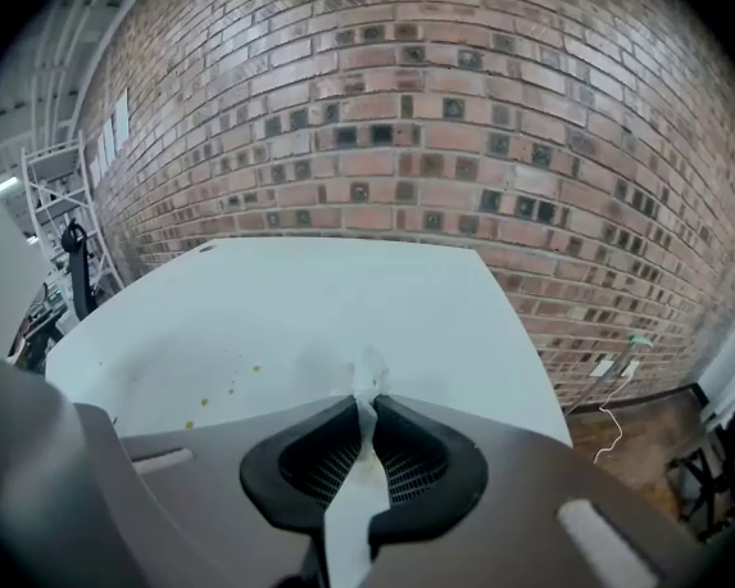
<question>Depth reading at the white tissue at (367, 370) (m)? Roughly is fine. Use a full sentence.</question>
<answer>The photo places the white tissue at (367, 370) at a depth of 0.12 meters.</answer>
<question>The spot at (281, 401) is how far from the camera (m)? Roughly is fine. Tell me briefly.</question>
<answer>The spot at (281, 401) is at a depth of 0.12 meters.</answer>
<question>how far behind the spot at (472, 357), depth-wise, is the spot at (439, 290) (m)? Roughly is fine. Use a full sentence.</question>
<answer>The spot at (439, 290) sits deeper in the scene than the spot at (472, 357), by 0.10 meters.</answer>
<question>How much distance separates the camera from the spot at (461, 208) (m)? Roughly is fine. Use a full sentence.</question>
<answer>The photo places the spot at (461, 208) at a depth of 0.38 meters.</answer>
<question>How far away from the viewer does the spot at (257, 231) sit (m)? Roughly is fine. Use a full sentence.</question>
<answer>The distance between the lens and the spot at (257, 231) is 0.52 meters.</answer>
